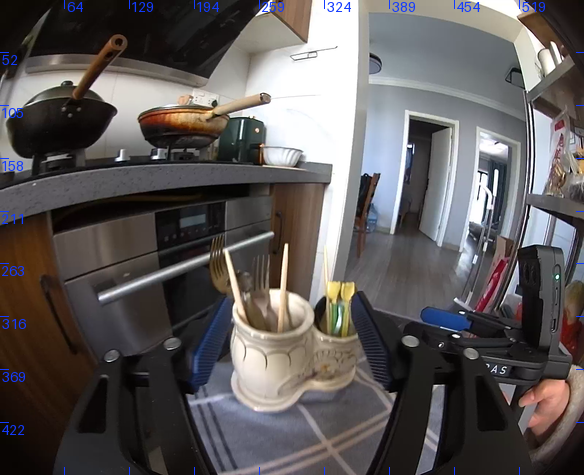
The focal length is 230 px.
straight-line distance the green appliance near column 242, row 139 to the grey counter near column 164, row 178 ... 30.5 inches
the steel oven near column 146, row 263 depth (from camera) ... 14.0 inches
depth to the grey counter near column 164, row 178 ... 12.8 inches
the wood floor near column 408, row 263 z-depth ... 87.5 inches
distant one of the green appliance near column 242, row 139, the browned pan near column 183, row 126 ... the green appliance
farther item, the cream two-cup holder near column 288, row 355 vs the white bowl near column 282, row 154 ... the white bowl
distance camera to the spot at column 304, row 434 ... 8.1 inches
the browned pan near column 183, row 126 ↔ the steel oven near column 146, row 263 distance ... 15.9 inches
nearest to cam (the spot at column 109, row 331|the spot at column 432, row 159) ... the spot at column 109, row 331
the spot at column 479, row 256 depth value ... 37.7 inches
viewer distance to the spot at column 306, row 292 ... 46.1 inches
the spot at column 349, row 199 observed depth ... 42.7 inches
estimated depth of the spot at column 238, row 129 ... 38.5 inches
